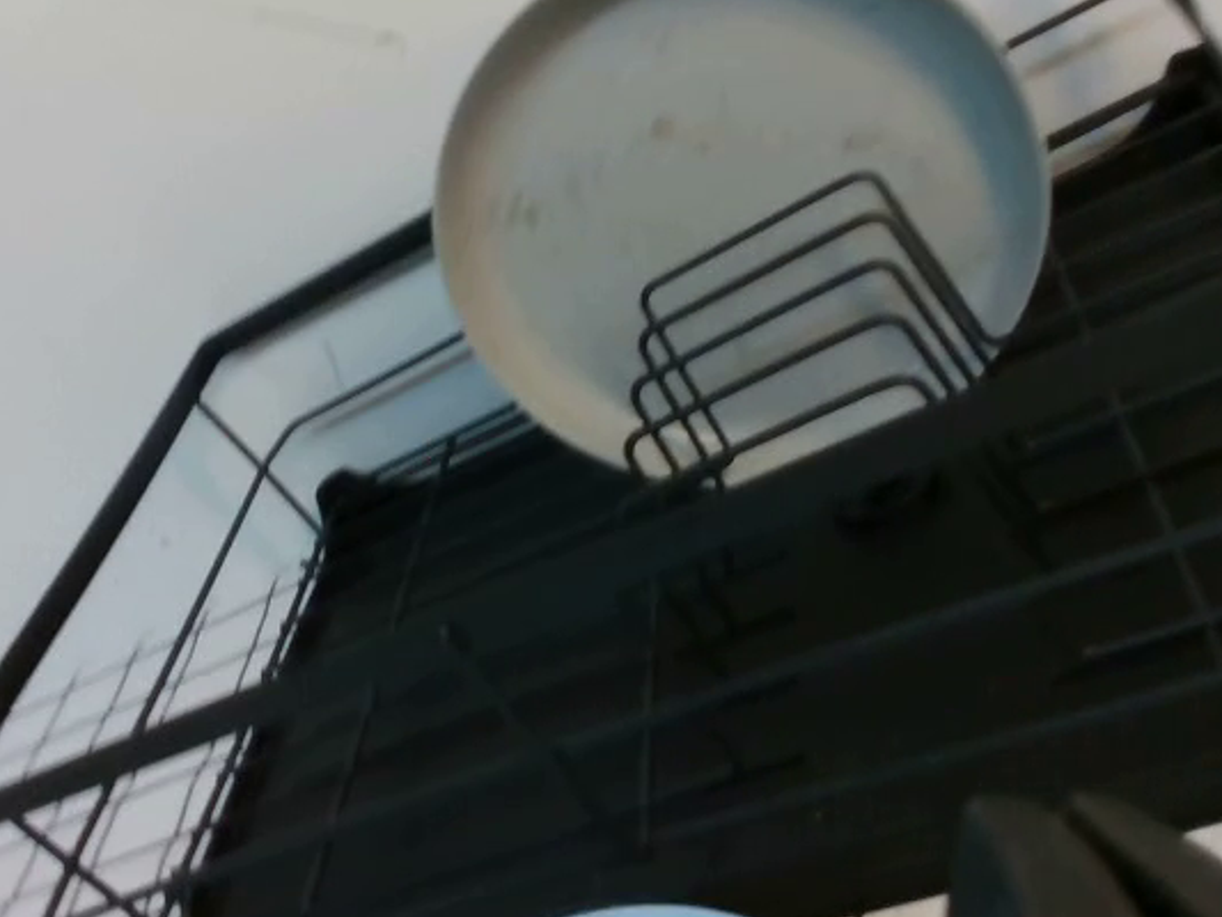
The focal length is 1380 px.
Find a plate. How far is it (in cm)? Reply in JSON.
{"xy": [684, 90], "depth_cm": 46.7}
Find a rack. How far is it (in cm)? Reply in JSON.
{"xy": [620, 659], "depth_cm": 50.3}
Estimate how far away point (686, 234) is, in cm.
48.7
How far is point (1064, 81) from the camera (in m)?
0.528
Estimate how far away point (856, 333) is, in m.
0.478
